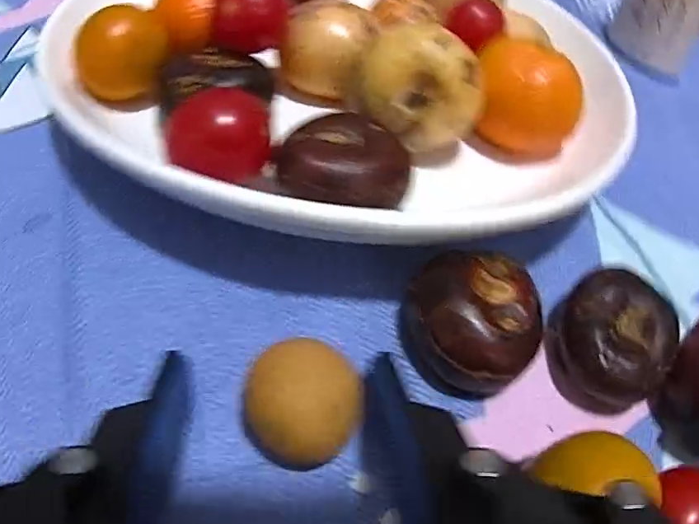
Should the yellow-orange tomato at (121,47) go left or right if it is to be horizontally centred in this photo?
Right.
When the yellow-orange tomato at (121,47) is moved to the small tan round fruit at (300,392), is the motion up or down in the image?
Down.
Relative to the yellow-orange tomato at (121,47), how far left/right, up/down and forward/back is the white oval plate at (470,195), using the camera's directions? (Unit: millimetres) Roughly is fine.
Right: 122 mm; down: 54 mm; back: 1 mm.
